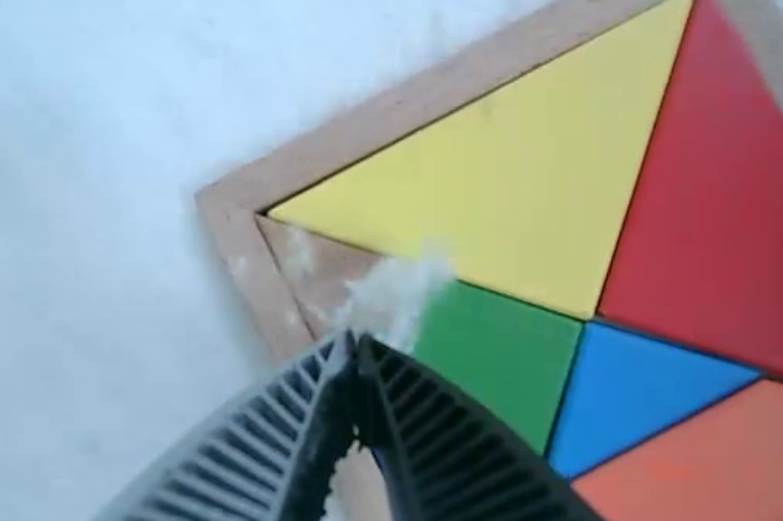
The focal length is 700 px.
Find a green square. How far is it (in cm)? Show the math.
Pixel: (495, 347)
Edges: (417, 340), (564, 389)
Size in the image = sqrt((564 - 417)^2 + (389 - 340)^2) = 155 px
Actual size ≈ 3.0 cm
Depth = focal length * actual size / size in the image = 700 * 3.0 / 155 = 13.5 cm
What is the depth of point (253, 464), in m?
0.094
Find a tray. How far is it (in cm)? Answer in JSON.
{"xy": [458, 87], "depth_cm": 14.3}
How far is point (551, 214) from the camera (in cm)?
13.9
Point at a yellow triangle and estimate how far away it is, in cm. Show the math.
Pixel: (522, 169)
Edges: (478, 99), (592, 315)
Size in the image = sqrt((592 - 478)^2 + (315 - 99)^2) = 244 px
Actual size ≈ 4.9 cm
Depth = focal length * actual size / size in the image = 700 * 4.9 / 244 = 14.1 cm
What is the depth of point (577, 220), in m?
0.138
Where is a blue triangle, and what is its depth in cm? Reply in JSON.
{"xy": [635, 385], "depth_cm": 13.5}
